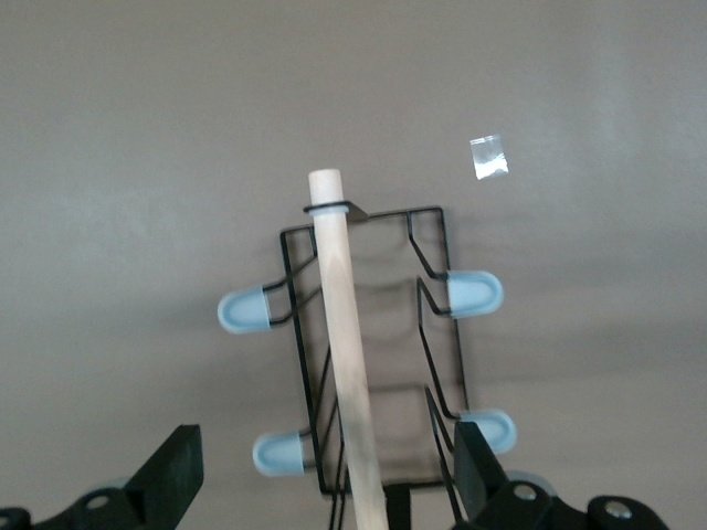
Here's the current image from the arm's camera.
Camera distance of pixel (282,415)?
14.4 inches
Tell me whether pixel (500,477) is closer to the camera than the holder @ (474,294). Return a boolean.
True
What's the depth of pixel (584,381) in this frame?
13.3 inches
